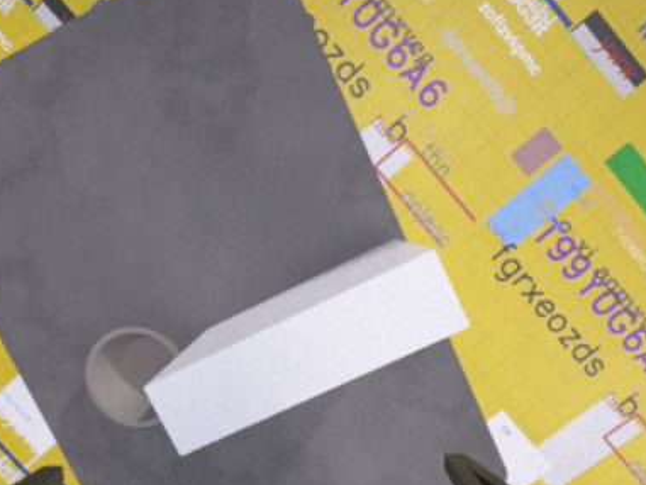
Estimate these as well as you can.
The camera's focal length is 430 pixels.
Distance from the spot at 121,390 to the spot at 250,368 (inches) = 6.3
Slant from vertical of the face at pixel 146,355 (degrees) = 90
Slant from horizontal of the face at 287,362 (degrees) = 0
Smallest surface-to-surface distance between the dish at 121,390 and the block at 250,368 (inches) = 0.6
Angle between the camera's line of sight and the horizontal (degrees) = 87
